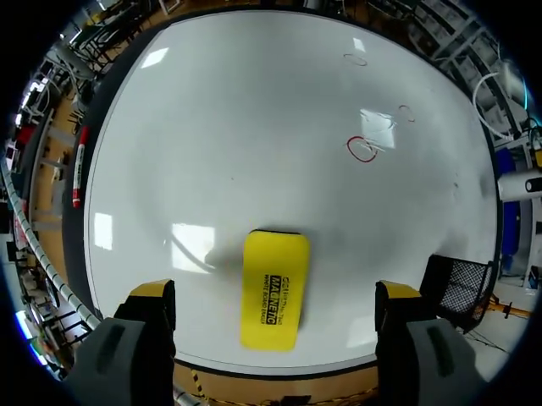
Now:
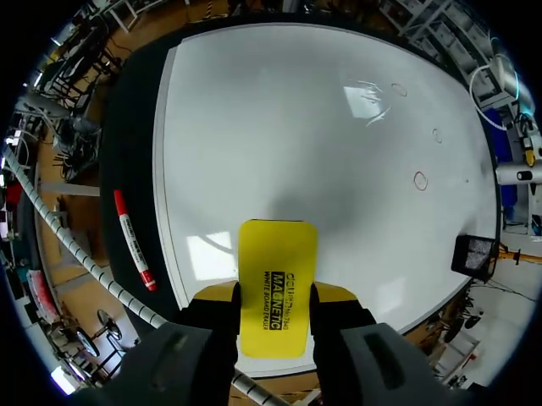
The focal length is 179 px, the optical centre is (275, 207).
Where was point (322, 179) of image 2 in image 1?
[204, 120]
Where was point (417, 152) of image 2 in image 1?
[363, 116]
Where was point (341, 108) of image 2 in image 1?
[259, 64]
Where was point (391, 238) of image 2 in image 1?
[286, 209]
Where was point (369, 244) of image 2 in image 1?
[243, 205]
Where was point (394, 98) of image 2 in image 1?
[342, 64]
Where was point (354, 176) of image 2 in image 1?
[243, 120]
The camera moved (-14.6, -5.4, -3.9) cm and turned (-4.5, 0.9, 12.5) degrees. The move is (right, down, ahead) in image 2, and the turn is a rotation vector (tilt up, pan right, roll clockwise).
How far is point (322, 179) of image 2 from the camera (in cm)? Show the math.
Match in image 1: (204, 120)
Lens distortion: too large to triangulate
Depth ≈ 19.0 cm
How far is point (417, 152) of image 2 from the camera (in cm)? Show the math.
Match in image 1: (363, 116)
Lens distortion: too large to triangulate
Depth ≈ 19.9 cm
